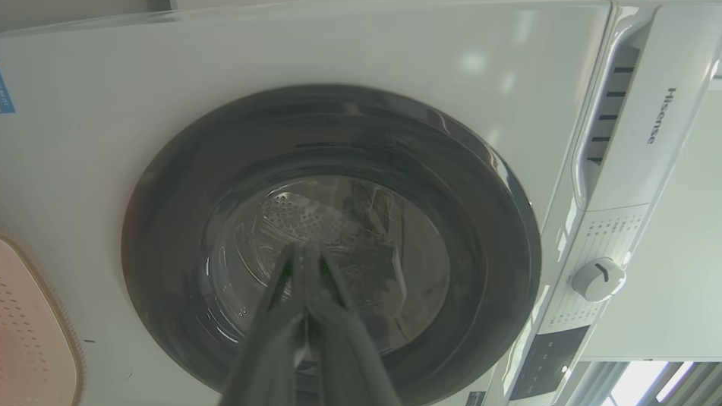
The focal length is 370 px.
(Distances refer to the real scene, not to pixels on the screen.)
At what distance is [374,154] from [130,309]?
0.419 meters

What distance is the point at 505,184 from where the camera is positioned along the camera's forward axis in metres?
0.384

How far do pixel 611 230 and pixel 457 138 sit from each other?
24.9cm

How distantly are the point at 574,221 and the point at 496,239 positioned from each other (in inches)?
4.53

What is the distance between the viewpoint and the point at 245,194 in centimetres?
39.8

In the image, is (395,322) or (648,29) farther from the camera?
(395,322)

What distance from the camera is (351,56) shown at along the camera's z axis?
1.141ft

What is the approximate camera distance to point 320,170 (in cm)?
38.7

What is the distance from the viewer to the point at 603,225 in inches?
18.33

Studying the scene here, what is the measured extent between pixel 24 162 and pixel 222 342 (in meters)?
0.326

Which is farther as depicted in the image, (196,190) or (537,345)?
(537,345)

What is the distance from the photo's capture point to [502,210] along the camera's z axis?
0.394 metres

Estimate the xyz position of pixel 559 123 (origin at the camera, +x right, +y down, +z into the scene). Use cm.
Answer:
(19.4, -7.8, 39.4)

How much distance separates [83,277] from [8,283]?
0.316 feet

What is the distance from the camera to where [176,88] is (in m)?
0.352

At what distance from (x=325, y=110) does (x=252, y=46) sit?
3.52 inches

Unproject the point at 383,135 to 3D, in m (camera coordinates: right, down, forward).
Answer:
(0.020, -0.063, 0.363)

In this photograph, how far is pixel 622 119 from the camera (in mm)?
407

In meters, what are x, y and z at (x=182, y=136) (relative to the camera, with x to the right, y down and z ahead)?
(-0.172, -0.065, 0.345)

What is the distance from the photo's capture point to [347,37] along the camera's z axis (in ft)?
1.118
